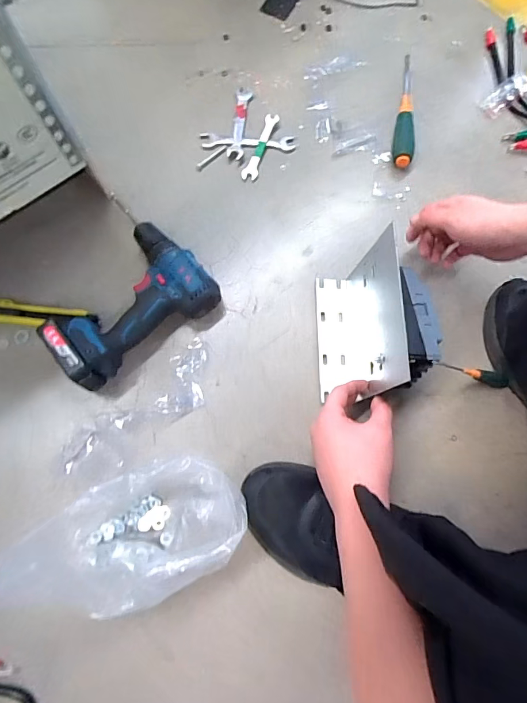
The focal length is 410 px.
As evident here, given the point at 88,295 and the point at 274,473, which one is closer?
the point at 274,473

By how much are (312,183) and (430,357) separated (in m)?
0.33

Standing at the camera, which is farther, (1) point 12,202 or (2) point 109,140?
(2) point 109,140

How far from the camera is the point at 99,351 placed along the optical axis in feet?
1.63

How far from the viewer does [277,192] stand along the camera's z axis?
0.62 m

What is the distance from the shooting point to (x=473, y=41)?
0.67 meters

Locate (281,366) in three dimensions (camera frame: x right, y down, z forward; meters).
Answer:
(0.023, 0.020, 0.548)

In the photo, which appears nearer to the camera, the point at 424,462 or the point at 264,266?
the point at 424,462

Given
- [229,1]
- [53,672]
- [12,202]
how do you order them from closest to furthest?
[53,672] < [12,202] < [229,1]

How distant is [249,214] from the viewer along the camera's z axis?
1.996 ft

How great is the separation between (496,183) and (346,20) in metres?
0.39

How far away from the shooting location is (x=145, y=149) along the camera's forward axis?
634 mm

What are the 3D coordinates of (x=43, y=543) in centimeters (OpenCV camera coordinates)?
(-18.1, 15.8, 33.7)

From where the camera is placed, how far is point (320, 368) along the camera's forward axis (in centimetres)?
54.4

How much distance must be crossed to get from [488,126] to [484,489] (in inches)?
21.17

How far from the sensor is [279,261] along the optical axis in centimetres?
59.1

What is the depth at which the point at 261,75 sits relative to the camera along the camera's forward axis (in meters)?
0.67

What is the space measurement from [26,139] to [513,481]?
27.48 inches

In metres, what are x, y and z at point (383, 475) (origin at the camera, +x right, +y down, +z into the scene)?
(0.114, 0.118, 0.389)

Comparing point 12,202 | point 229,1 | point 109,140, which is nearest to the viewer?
point 12,202

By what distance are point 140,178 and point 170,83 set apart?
18.9cm

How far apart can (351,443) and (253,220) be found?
36.0cm

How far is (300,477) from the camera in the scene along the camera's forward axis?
0.46 m
